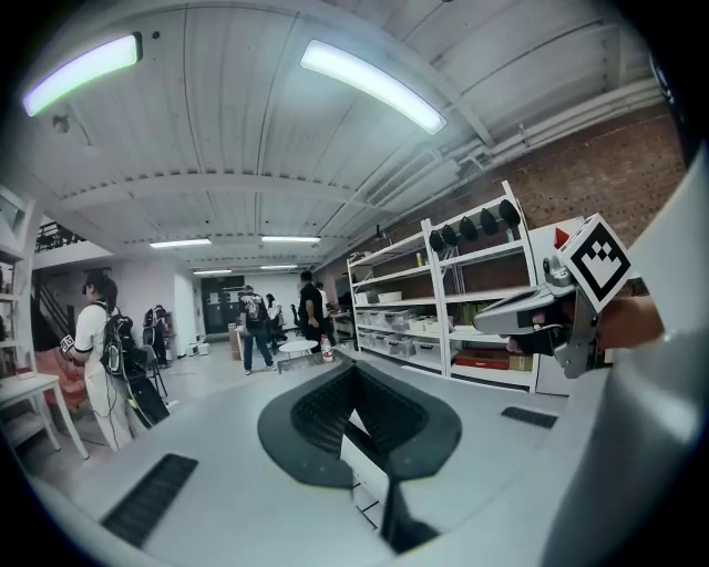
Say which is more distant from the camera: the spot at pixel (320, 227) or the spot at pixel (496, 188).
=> The spot at pixel (320, 227).
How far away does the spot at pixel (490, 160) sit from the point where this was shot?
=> 4.5 ft.
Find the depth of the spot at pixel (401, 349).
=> 7.6 ft.
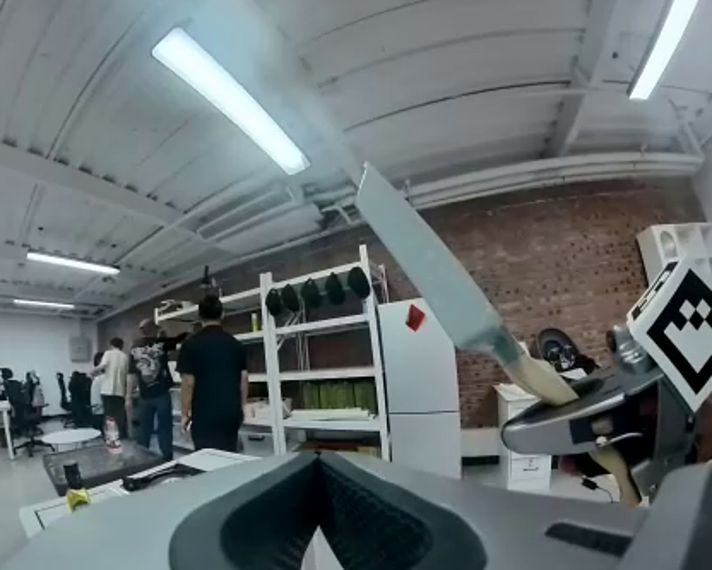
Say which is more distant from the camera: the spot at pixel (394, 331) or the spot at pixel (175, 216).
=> The spot at pixel (175, 216).
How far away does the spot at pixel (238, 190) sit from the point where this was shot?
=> 7.9 ft.
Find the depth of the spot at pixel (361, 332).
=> 8.5 ft.
